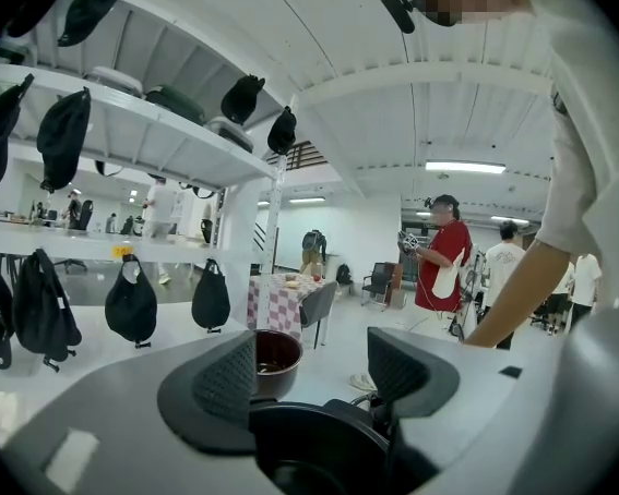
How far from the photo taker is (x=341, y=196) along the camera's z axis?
15.159ft

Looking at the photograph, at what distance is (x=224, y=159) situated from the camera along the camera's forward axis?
2.038 ft

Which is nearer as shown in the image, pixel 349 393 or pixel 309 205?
pixel 349 393

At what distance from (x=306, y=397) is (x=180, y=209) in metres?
4.94

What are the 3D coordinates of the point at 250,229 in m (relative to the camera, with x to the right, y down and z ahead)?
(-0.453, -0.139, 1.223)

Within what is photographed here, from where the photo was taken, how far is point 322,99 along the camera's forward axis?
1484mm

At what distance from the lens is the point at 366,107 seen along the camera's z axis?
1628 mm

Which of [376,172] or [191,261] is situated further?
[376,172]

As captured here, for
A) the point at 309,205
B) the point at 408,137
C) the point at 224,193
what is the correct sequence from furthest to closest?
the point at 309,205
the point at 408,137
the point at 224,193

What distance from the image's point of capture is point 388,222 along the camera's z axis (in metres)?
4.11

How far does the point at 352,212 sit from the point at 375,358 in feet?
15.34

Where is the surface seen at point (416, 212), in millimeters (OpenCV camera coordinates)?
(3202, -1074, 4385)

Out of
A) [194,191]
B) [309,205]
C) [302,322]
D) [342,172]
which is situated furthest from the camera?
[309,205]

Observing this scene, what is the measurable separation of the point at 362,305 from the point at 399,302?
0.85 m

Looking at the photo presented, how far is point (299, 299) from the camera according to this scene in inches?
44.41

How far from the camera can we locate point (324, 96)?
56.86 inches

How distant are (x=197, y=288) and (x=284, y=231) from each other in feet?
15.78

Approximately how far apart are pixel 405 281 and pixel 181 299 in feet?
16.98

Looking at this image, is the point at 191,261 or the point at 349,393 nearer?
the point at 191,261

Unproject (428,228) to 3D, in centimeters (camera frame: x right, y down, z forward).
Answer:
(368.1, -60.2, 444.5)

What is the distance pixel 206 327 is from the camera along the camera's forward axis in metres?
0.53

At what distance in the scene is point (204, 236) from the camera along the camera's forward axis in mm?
2364

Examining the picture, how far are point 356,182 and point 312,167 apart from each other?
1.22 meters
